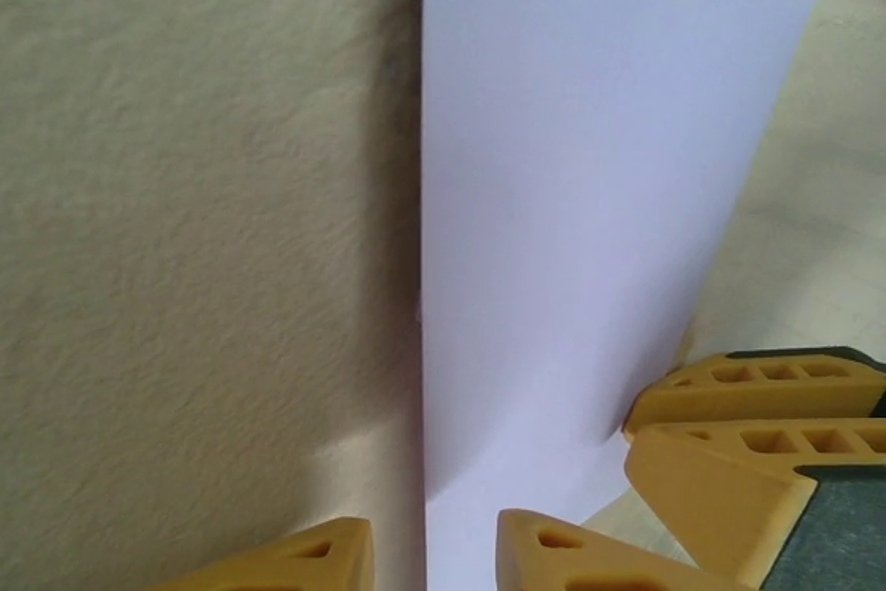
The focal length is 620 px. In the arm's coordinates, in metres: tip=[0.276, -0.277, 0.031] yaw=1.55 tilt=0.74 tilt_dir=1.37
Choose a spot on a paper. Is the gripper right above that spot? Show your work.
Paper: at (605, 70)
Spot straight below the gripper: (368, 480)
Error right in the image ≈ 0.047 m
Error up in the image ≈ 0.059 m
Image right, in the arm's axes = (cos(yaw), sin(yaw)) = (cos(1.55), sin(1.55)) = (0.021, 1.000)
Image up, in the arm's axes = (-sin(yaw), cos(yaw)) = (-1.000, 0.021)
Move = error right × image right + error up × image up = 0.047 × (0.021, 1.000) + 0.059 × (-1.000, 0.021) = (-0.058, 0.048) m
Target = tip + move = (0.276, -0.277) + (-0.058, 0.048) = (0.218, -0.229) m
Distance to move = √((-0.058)² + 0.048²) = 0.075 m
Lined up (within 0.02 m)? 0.075 ≥ 0.02, so no
